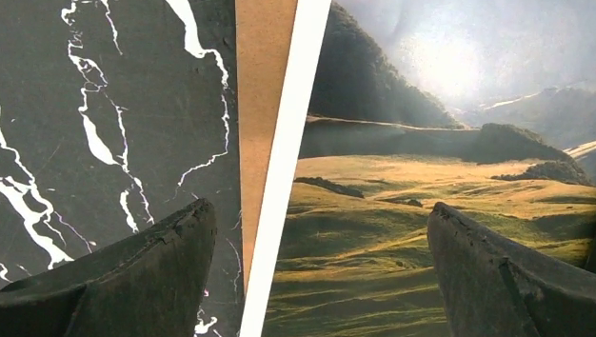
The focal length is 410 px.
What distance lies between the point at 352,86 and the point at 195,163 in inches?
3.35

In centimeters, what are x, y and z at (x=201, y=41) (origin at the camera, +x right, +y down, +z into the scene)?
(-4.0, -5.3, 17.3)

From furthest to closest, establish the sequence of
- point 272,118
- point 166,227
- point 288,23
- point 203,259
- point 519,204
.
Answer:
point 519,204 → point 272,118 → point 288,23 → point 203,259 → point 166,227

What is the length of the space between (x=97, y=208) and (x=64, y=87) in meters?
0.067

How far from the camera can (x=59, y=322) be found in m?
0.066

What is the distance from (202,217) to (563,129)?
0.550 ft

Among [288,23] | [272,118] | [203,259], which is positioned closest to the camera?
[203,259]

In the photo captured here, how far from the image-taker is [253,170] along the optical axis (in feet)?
0.660

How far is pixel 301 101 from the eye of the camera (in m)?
0.181

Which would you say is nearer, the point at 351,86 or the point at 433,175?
the point at 351,86

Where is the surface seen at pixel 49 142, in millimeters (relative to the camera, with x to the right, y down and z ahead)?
(-116, -12, 201)

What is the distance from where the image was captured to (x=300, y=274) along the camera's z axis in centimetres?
23.7

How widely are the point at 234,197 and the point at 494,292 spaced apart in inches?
5.83

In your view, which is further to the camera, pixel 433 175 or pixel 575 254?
pixel 575 254

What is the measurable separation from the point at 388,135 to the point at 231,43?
81mm

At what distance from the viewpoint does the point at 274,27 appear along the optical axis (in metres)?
0.165

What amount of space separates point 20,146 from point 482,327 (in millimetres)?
211

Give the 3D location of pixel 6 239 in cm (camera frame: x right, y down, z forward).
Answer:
(-15.8, 3.9, 23.5)

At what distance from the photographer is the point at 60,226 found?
0.750 ft

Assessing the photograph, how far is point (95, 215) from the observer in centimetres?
22.4

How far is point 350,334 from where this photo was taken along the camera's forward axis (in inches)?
10.48

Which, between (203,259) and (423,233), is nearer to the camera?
(203,259)

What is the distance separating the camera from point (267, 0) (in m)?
0.159
